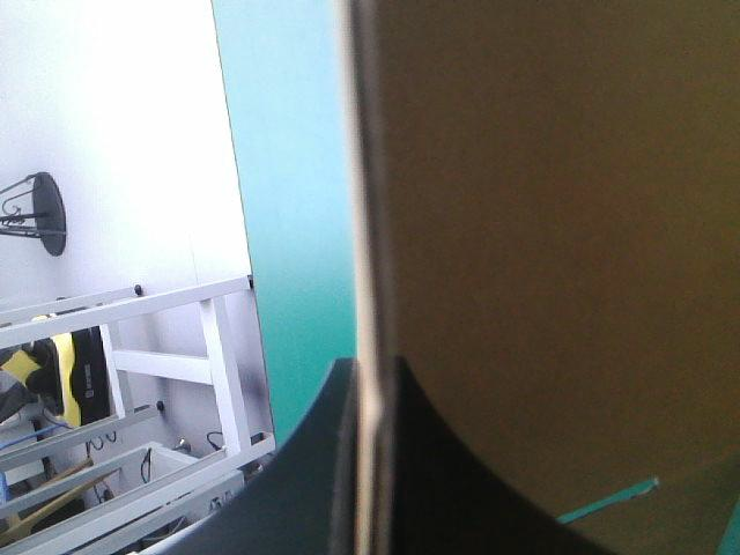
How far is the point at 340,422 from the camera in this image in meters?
0.089

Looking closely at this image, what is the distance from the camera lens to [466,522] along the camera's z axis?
0.208 feet

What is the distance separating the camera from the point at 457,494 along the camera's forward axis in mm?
70

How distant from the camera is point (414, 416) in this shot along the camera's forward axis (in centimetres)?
9.0

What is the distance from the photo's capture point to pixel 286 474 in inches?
2.96

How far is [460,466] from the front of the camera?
0.077m

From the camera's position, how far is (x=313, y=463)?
3.07 inches

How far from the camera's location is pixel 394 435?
86 millimetres

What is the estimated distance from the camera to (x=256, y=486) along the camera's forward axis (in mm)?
73
